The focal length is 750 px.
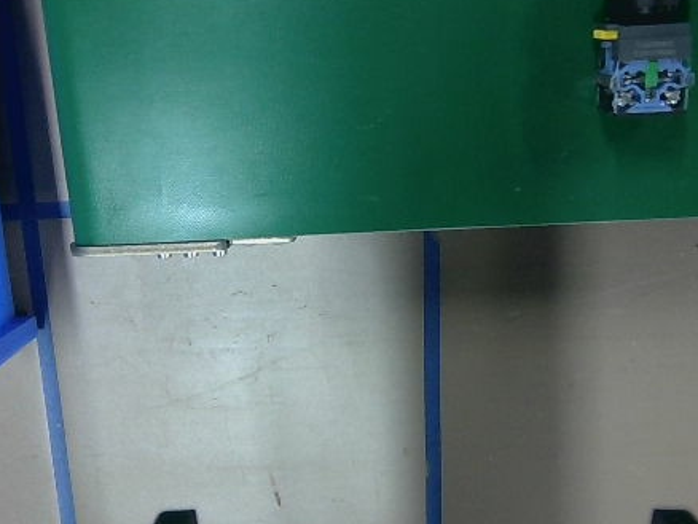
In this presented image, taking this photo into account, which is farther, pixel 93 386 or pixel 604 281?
pixel 93 386

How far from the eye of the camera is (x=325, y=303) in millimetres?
462

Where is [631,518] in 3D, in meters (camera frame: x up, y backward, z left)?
(-0.171, -0.489, -0.188)

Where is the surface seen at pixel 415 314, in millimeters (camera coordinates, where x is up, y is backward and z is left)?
(-33, -461, -41)

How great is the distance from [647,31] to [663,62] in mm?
16

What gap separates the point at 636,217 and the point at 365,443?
223mm

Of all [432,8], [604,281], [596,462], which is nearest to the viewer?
[432,8]

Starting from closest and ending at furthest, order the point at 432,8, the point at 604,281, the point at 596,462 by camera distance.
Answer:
the point at 432,8
the point at 604,281
the point at 596,462

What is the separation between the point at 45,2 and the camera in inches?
14.33

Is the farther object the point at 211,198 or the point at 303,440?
the point at 303,440

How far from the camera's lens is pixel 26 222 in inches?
17.94

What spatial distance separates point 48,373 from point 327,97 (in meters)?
0.26

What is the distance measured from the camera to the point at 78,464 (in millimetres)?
494

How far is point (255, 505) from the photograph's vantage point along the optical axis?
496mm

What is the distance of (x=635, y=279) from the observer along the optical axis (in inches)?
17.72

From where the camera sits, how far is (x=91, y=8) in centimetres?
36.4

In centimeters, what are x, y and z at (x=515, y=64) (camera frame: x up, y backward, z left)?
(9.8, -36.4, -8.2)

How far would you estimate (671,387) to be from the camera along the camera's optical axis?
466 mm

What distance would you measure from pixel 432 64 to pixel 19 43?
0.24 m

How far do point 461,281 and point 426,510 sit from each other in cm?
15.8

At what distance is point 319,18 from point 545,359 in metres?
0.25

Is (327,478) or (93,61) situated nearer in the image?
(93,61)

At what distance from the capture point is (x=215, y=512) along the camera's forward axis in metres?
0.50
